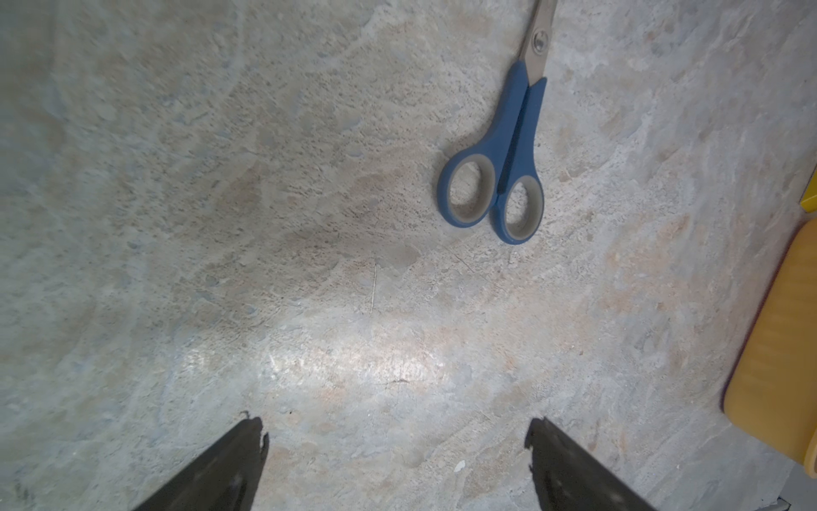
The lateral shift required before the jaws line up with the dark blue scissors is five centimetres right.
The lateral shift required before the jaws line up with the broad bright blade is seven centimetres right.
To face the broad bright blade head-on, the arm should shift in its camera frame up.
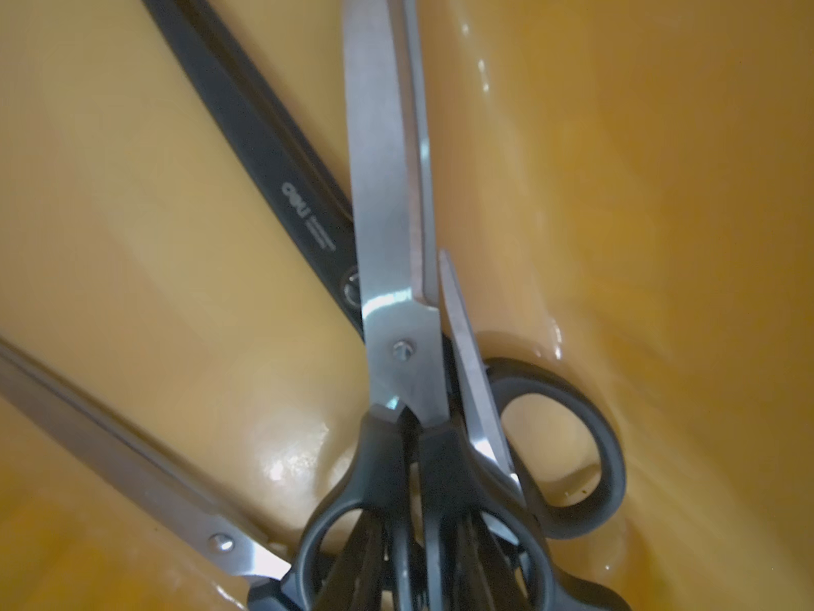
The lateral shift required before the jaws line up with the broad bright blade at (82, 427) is nine centimetres left.
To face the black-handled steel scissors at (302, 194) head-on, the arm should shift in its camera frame up.
